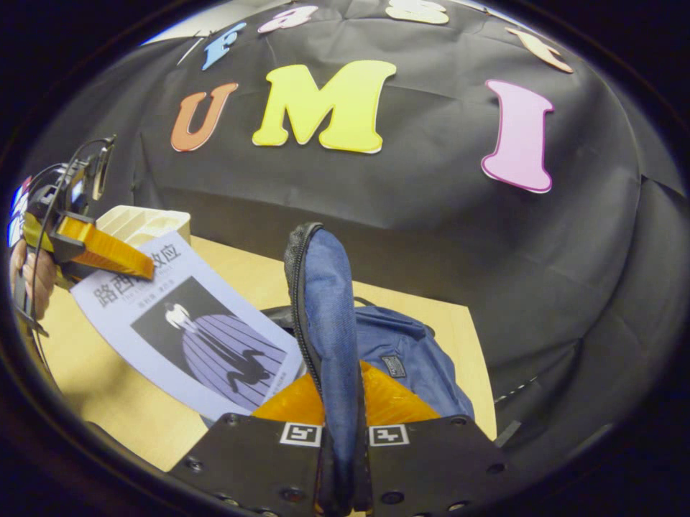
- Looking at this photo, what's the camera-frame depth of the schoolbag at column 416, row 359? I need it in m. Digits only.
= 0.305
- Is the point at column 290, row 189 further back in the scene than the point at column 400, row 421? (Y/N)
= Y
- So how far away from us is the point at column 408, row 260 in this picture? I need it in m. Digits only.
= 0.529
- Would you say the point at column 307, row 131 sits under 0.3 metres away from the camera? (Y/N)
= N
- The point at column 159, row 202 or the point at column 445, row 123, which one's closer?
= point at column 445, row 123
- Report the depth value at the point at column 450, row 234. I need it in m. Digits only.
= 0.466
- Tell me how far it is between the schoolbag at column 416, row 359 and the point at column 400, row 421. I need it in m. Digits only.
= 0.264
